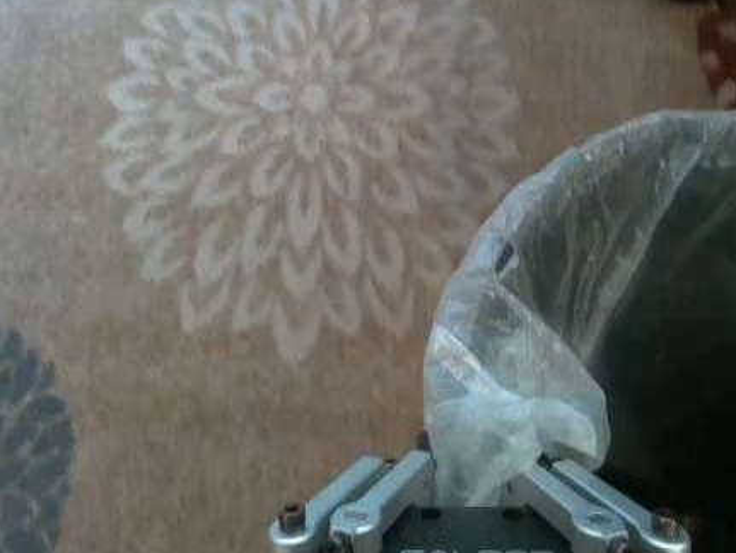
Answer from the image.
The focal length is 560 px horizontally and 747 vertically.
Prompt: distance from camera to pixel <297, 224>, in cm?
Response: 60.4 centimetres.

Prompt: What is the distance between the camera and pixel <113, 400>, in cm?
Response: 55.4 centimetres.

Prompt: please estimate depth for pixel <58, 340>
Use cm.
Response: 57.8 centimetres.

